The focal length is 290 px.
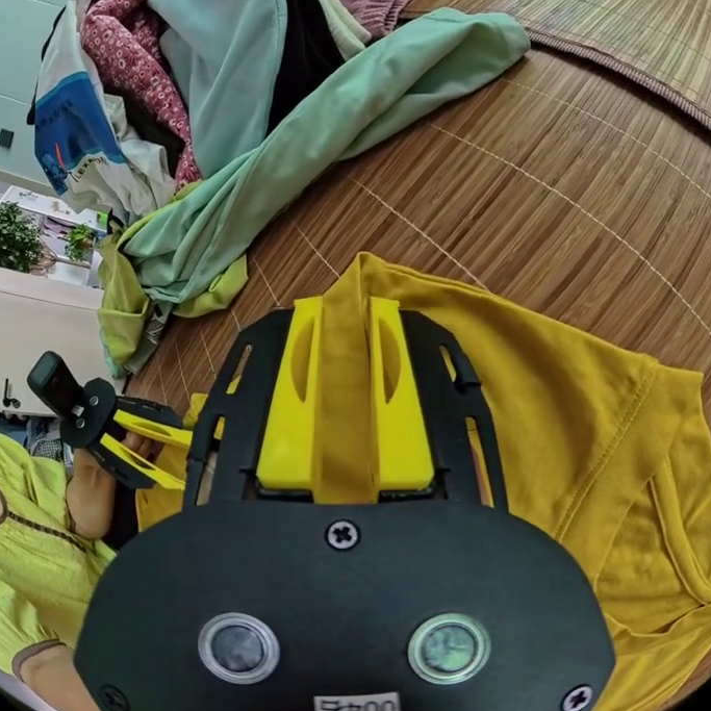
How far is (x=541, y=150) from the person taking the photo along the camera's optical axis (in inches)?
4.93

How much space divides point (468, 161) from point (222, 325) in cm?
28.3

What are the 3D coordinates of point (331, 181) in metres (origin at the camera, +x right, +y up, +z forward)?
(-0.021, 0.149, 0.220)

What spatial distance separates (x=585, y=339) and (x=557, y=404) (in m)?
0.034

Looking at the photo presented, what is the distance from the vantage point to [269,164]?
0.195 m

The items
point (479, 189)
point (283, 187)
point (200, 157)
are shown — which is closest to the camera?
point (479, 189)

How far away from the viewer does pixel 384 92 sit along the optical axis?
0.148 metres

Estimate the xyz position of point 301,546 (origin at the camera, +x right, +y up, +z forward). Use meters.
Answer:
(-0.010, -0.036, 0.048)

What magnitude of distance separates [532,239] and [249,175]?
8.62 inches

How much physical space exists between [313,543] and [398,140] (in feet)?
0.803

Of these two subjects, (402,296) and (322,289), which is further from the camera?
(322,289)

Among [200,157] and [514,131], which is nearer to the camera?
[514,131]

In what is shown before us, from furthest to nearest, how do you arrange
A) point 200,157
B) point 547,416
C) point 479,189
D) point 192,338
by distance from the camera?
point 192,338 → point 200,157 → point 479,189 → point 547,416

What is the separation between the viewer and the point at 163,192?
0.295 meters

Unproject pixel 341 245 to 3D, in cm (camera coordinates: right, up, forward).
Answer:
(-1.0, 8.4, 21.0)

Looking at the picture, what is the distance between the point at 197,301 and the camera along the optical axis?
29.6 cm

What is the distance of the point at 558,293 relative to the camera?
0.417ft

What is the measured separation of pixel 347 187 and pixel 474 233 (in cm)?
11.6

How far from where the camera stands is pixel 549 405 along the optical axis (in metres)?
0.125

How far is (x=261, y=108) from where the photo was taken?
201mm

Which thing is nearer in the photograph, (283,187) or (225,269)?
(283,187)

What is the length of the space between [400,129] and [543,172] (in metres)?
0.113

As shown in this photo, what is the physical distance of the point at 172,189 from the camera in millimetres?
288
